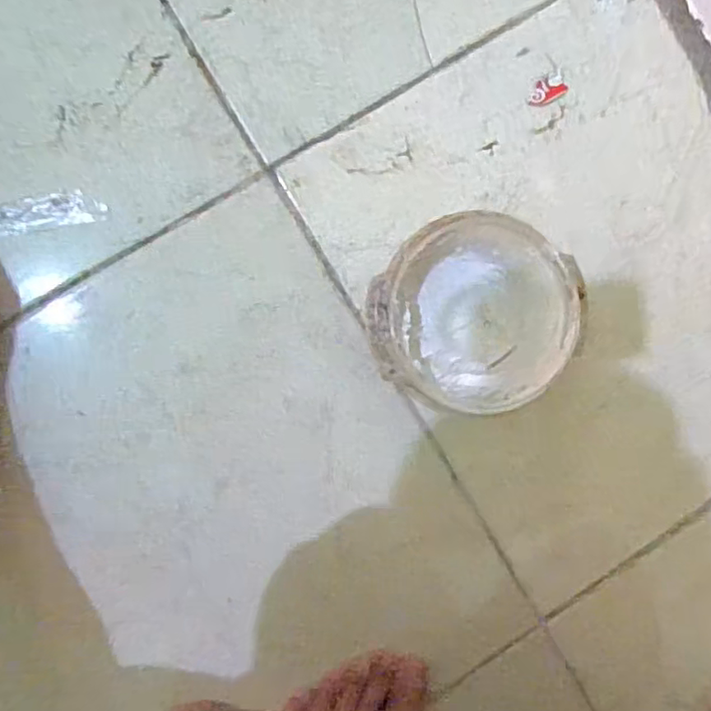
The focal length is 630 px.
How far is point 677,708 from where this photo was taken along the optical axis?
0.51 meters

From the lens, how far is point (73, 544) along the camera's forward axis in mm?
455

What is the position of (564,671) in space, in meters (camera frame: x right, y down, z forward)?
(0.168, 0.254, 0.509)

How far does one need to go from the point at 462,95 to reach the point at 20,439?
0.40 meters

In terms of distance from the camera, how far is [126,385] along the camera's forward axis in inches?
17.58

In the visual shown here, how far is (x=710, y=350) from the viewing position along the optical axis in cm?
50.4

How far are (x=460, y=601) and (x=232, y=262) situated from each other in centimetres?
31.1

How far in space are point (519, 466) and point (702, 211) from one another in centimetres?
24.4

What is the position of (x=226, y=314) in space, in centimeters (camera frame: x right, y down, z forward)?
(-9.2, -2.9, 45.5)

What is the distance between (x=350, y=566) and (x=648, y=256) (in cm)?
33.1

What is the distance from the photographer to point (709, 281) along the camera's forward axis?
1.642ft

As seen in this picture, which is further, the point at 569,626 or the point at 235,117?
the point at 569,626

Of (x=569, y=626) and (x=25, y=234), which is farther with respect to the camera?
(x=569, y=626)

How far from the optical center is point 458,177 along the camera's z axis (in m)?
0.46

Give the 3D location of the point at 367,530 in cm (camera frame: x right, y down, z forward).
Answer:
(0.9, 13.2, 47.7)

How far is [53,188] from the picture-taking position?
435 mm

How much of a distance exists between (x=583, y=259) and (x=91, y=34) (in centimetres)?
38.9

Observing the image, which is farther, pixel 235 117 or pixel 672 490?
pixel 672 490

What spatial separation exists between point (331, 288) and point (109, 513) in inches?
8.89

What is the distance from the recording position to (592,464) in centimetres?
51.1

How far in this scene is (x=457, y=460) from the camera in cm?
48.3
